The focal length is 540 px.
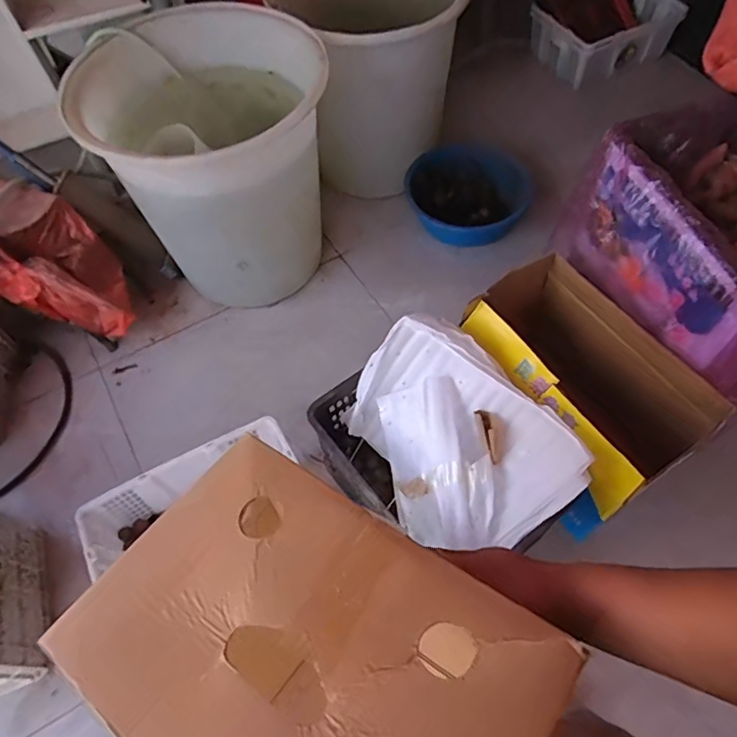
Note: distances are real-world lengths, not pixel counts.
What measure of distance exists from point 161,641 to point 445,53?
2.121m

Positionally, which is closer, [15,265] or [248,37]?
[15,265]

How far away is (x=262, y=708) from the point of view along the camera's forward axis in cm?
34.4

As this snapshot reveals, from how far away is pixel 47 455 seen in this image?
1.625 m

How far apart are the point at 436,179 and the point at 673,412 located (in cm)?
132.2

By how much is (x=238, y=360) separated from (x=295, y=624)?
139.4cm

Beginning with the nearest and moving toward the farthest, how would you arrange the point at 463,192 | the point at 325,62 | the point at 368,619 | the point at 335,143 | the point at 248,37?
1. the point at 368,619
2. the point at 325,62
3. the point at 248,37
4. the point at 335,143
5. the point at 463,192

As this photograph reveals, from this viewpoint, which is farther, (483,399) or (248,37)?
(248,37)

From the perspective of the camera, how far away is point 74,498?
5.173 feet

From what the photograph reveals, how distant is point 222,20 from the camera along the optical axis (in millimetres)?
1616

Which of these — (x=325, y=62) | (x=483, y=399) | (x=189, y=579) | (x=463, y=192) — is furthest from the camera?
(x=463, y=192)

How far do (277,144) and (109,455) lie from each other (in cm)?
101.1

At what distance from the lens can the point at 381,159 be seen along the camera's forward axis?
199.0 centimetres

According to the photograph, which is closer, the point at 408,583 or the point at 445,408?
the point at 408,583

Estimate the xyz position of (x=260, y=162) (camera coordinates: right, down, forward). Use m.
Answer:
(-0.294, -0.563, 1.502)

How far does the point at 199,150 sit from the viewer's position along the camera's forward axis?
137.1 cm

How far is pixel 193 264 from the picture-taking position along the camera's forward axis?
170.2cm

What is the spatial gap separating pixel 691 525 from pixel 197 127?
200.2cm

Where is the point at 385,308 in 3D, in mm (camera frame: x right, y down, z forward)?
(60, -206, 1863)

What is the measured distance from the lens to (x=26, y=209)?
1514 mm

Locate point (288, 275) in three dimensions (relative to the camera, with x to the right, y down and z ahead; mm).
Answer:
(-266, -311, 1821)

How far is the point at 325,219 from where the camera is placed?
80.87 inches

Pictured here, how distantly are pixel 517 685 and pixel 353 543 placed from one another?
0.143 meters
